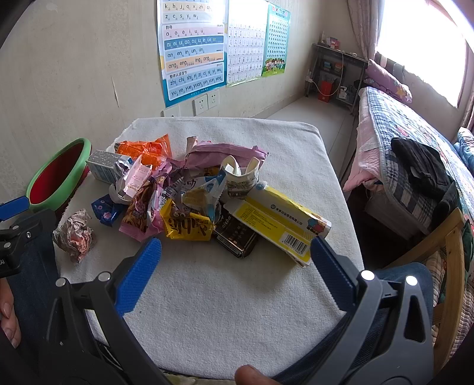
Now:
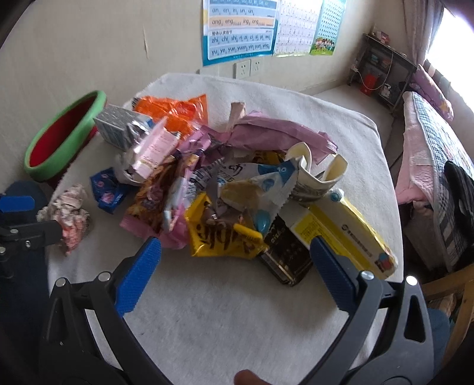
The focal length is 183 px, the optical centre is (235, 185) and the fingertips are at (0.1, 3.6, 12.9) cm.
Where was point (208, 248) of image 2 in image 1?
[177, 233]
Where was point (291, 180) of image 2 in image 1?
[223, 181]
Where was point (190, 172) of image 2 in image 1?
[161, 188]
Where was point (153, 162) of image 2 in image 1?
[136, 186]
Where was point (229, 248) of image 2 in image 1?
[192, 232]
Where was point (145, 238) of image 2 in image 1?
[140, 239]
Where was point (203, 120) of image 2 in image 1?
[168, 154]
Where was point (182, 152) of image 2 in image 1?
[154, 177]
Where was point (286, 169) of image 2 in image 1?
[221, 175]
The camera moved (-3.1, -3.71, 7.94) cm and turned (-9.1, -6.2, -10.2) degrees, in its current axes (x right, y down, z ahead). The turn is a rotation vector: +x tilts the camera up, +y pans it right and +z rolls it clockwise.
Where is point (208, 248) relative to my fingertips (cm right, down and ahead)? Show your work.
In image 1: (177, 233)
Lens distortion: small
Corrected for the turn = (177, 233) rotated by (9.1, 6.2, 10.2) degrees = (195, 193)
Disparity in y = 193 - 248 = -55 px
Pixels from centre = 193 - 185 = 8 px
Depth = (focal length · move down - pixels from centre · move ahead) / disparity = (183 · (-3.71) - 8 · 7.94) / (-55) = (-678.93 - 63.52) / (-55) = -742.45 / (-55) = 13.5 cm
Right of the camera ≈ -2.1 cm
Down from the camera ≈ 4.8 cm
Offset = (right, down, depth) - fingertips = (-2.1, 4.8, 13.5) - (0.1, 3.6, 12.9) = (-2.2, 1.2, 0.6) cm
Between the fingers? maybe
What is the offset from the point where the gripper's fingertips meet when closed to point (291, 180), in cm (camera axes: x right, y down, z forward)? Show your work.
In image 1: (223, 181)
Lens distortion: small
Corrected for the turn = (223, 181) rotated by (9.1, 6.2, 10.2) degrees = (246, 151)
Disparity in x = 246 - 291 = -45 px
Pixels from centre = 246 - 235 = 11 px
Depth = (focal length · move right - pixels from centre · move ahead) / disparity = (183 · (-3.1) - 11 · 7.94) / (-45) = (-567.3 - 87.34) / (-45) = -654.64 / (-45) = 14.5 cm
Right of the camera ≈ 4.6 cm
Down from the camera ≈ -0.4 cm
Offset = (right, down, depth) - fingertips = (4.6, -0.4, 14.5) - (0.1, 3.6, 12.9) = (4.5, -4.0, 1.6) cm
Between the fingers? no
